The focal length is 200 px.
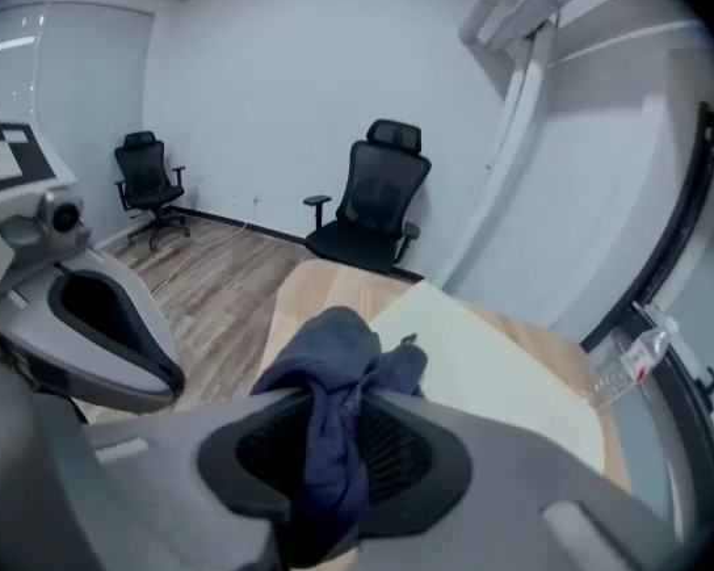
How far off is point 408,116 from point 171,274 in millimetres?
2105

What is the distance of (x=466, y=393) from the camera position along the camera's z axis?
0.149 m

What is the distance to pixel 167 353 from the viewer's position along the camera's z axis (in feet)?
0.243

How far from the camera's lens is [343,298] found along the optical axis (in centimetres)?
30.0

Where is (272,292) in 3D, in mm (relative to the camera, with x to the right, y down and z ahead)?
(-607, 46, 1350)

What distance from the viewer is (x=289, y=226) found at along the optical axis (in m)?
1.756

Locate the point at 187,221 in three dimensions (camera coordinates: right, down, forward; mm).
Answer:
(-1903, -748, 1738)

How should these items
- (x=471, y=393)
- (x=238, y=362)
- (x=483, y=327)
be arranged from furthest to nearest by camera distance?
(x=238, y=362)
(x=483, y=327)
(x=471, y=393)

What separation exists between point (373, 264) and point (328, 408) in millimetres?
958

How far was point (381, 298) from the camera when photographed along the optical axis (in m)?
0.321

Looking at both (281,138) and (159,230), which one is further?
(159,230)

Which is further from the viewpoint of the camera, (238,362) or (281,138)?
(281,138)

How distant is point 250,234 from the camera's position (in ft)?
5.957

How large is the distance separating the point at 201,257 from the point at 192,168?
1047 millimetres

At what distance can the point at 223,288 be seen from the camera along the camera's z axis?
1.245 m

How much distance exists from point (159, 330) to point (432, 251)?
1.769m

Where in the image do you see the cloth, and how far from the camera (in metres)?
(337, 374), 0.096 metres

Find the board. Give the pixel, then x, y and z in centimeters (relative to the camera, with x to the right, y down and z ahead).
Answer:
(482, 361), at (13.1, 7.7, 18.2)

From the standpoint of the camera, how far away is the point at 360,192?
1.260 meters
